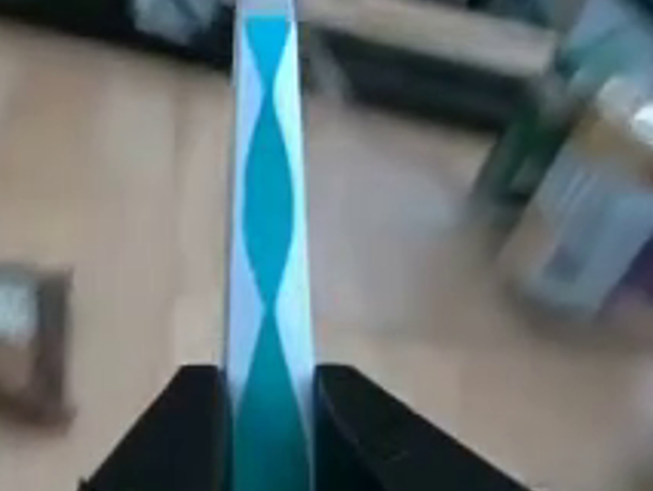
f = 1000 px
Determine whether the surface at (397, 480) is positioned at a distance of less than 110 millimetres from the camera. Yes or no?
yes
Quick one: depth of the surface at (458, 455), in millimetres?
84 millimetres
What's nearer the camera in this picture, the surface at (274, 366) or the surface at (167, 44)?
the surface at (274, 366)
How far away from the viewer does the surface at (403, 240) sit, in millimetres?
536 millimetres
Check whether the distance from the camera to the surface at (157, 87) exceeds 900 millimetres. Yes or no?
no
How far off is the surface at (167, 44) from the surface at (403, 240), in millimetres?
186 millimetres
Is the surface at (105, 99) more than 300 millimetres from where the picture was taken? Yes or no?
yes
